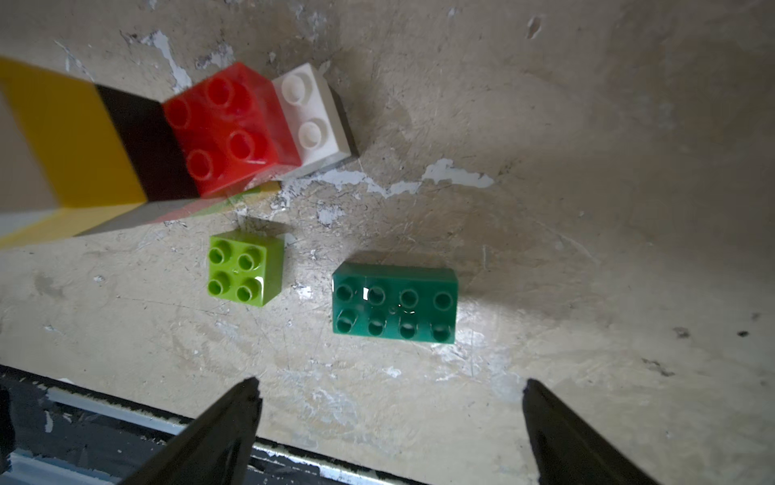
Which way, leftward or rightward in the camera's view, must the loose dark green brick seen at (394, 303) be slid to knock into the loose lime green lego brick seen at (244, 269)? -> leftward
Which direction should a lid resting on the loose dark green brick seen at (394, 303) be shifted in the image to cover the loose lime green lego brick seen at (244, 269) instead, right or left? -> left
